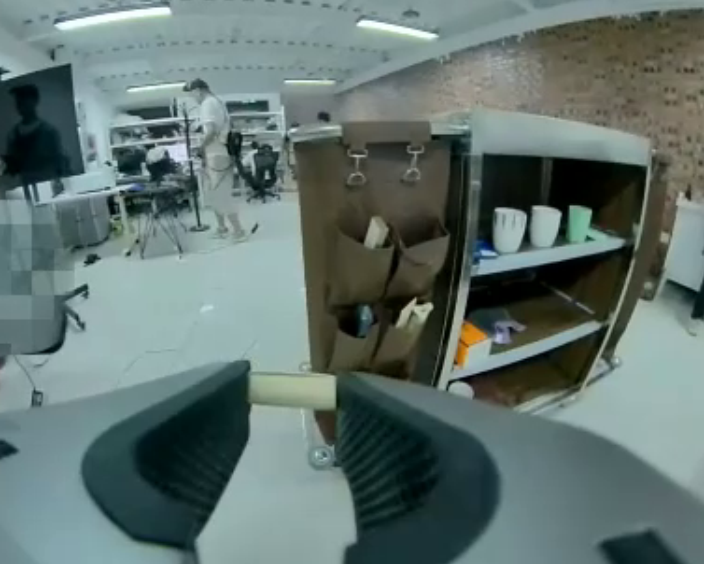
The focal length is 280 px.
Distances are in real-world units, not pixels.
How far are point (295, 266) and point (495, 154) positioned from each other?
2.056m

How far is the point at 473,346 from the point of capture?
2.339 ft

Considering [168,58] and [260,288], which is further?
[168,58]

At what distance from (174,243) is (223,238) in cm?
57.4

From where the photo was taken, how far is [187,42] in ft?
9.064

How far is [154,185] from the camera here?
7.859ft

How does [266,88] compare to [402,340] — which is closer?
[402,340]

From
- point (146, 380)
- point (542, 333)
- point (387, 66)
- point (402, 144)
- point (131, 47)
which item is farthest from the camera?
point (387, 66)

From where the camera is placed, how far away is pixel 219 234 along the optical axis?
308.5 centimetres

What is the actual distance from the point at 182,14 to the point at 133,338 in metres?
3.484

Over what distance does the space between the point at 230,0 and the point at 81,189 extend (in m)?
2.889

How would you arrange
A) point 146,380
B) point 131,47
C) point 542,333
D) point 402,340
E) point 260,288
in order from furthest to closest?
point 131,47
point 260,288
point 146,380
point 542,333
point 402,340

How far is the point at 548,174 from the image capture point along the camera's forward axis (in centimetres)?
101.3

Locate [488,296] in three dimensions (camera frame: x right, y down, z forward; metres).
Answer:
(0.517, 0.062, 1.065)

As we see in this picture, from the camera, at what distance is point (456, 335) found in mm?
632

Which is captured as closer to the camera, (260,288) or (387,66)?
(260,288)

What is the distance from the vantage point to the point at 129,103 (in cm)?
316.2

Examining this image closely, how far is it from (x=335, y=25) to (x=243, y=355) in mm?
4294

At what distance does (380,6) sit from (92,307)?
4521 millimetres

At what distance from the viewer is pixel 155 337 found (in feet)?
4.648

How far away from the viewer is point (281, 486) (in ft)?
2.504

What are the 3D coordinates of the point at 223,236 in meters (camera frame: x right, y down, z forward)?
(-1.517, -0.518, 3.056)

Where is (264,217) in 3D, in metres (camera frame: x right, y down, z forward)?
(-1.229, -0.900, 3.750)
